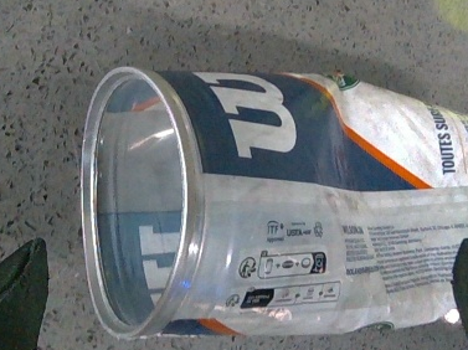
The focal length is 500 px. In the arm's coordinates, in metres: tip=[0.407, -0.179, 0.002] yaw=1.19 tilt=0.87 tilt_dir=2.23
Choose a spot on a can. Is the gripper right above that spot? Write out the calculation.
Can: pixel (257, 204)
Where the gripper would land: (192, 259)
Offset right in the picture ~ 0.018 m
Offset up in the picture ~ 0.015 m
Picture right, in the arm's axes = (cos(yaw), sin(yaw)) = (cos(1.19), sin(1.19)) = (0.372, 0.928)
Picture up, in the arm's axes = (-sin(yaw), cos(yaw)) = (-0.928, 0.372)
Move = offset right * picture right + offset up * picture up = 0.018 * (0.372, 0.928) + 0.015 * (-0.928, 0.372) = (-0.007, 0.022) m
Target = tip + move = (0.407, -0.179) + (-0.007, 0.022) = (0.400, -0.157) m
Length of the move = sqrt((-0.007)**2 + 0.022**2) = 0.023 m
Lined up (within 0.02 m)? 0.023 >= 0.02, so no
